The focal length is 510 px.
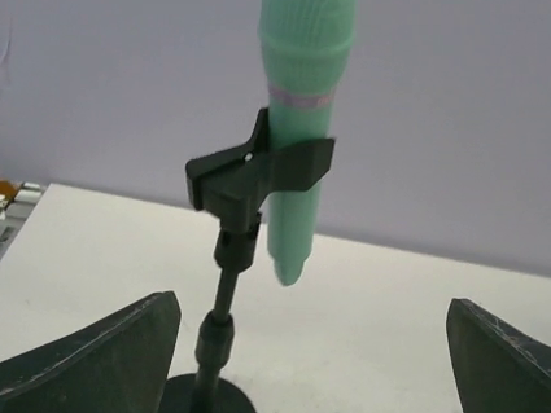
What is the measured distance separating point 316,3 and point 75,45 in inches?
16.80

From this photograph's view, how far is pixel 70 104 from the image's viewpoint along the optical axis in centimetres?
61.3

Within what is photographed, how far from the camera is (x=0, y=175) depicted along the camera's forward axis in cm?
67.2

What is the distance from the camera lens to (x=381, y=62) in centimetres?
56.7

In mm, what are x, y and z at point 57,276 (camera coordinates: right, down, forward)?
(-222, 73, 540)

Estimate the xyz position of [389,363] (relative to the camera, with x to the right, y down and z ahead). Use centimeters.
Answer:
(12.3, 17.0, 53.2)

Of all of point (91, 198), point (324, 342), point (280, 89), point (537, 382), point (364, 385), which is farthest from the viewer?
point (91, 198)

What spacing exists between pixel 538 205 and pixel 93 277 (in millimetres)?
573

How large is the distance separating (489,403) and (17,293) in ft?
1.67

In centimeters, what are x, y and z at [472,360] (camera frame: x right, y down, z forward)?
(4.7, 3.7, 11.5)

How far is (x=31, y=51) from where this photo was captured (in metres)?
0.58

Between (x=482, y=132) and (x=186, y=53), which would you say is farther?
(x=482, y=132)

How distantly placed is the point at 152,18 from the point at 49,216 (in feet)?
0.82

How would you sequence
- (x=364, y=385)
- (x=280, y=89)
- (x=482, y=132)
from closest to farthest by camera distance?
1. (x=280, y=89)
2. (x=364, y=385)
3. (x=482, y=132)

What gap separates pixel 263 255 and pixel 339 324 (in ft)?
0.43

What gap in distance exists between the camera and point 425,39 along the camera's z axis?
549 millimetres

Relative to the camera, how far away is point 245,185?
257 millimetres

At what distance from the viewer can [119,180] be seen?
2.210 ft

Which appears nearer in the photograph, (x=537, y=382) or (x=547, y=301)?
(x=537, y=382)

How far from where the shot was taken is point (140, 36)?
1.851ft

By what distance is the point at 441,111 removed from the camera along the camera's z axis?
59.9 cm

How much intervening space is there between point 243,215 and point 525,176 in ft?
1.71

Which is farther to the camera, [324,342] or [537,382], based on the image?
[324,342]
